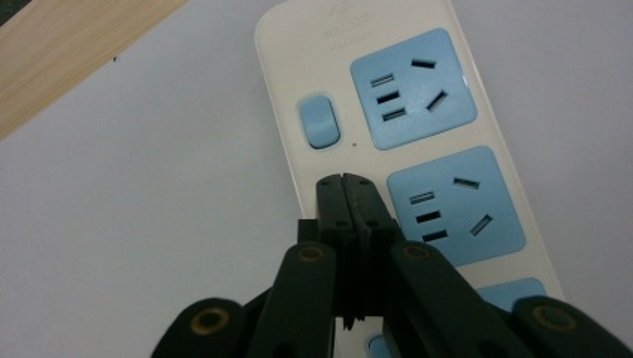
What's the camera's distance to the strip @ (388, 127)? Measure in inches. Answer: 4 in
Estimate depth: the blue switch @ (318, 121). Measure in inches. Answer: 4 in
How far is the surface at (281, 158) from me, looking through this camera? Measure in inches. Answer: 6 in
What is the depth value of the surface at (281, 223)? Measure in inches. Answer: 6 in
